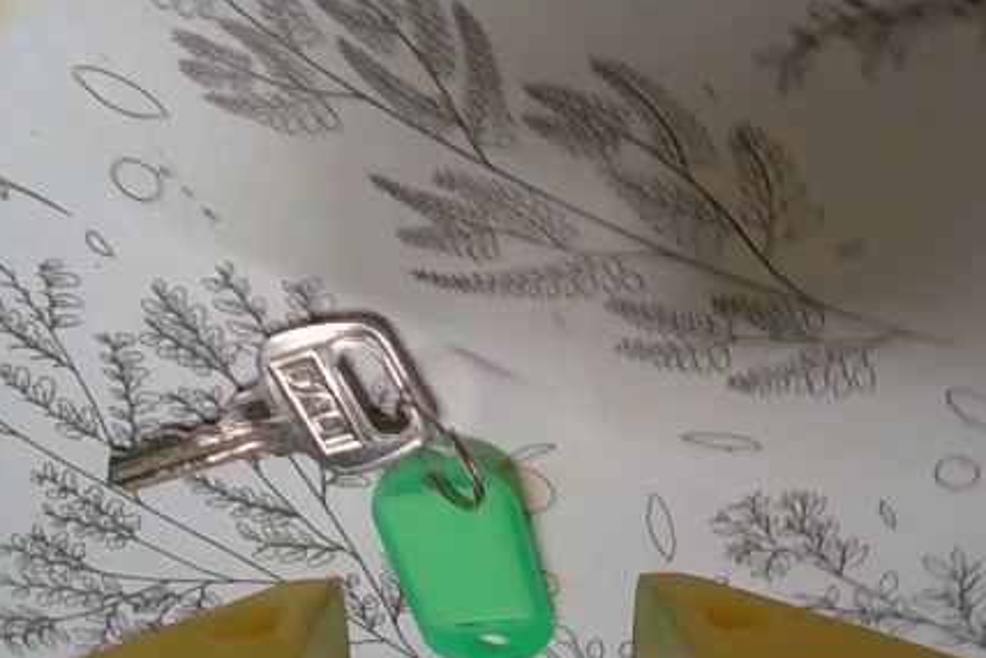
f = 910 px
Q: To be placed on the metal key, does the green tag have to go down or up in the frame?
[a] down [b] up
A: b
Q: which way do i move the gripper sideways to get away from the metal key?
[a] left [b] right
A: b
Q: Keeping the metal key where it is, which way must the green tag be moved to reach it, right or left?
[a] left [b] right
A: a
